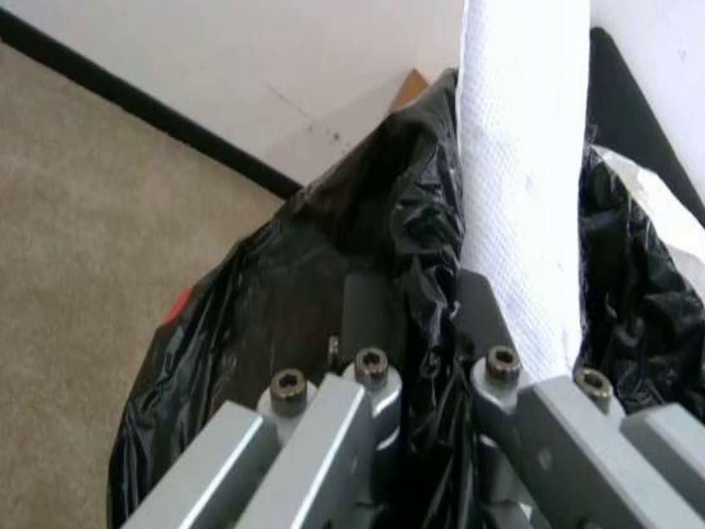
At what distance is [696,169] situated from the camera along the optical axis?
155.6 centimetres

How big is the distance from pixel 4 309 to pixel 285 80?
0.685m

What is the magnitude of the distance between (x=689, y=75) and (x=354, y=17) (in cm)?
118.0

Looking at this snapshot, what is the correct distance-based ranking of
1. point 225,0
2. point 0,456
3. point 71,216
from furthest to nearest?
1. point 225,0
2. point 71,216
3. point 0,456

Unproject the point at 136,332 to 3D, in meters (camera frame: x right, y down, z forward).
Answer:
(-0.315, 0.075, 0.614)

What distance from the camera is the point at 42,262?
1.929 feet

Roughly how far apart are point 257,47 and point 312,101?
0.167 m

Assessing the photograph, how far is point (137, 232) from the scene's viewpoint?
72.2 cm

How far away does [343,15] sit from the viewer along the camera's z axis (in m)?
0.988

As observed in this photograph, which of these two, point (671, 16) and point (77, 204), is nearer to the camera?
point (77, 204)

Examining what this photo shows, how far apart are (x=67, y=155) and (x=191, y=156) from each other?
9.82 inches

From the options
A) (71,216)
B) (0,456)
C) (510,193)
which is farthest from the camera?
(71,216)

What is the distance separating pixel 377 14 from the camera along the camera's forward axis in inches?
39.67

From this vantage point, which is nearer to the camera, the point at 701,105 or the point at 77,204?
the point at 77,204

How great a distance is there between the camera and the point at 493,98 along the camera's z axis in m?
0.160

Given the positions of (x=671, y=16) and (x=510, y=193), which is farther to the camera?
(x=671, y=16)

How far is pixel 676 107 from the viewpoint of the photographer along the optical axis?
1.391 meters

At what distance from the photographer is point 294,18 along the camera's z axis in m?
0.965

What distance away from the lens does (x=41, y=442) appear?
47.1 centimetres

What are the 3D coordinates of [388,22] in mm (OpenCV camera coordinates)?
(91, -453, 1024)

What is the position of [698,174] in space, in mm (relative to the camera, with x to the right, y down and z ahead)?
(1381, -271, 1573)

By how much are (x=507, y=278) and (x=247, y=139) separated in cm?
100.5

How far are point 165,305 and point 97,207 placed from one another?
173 millimetres
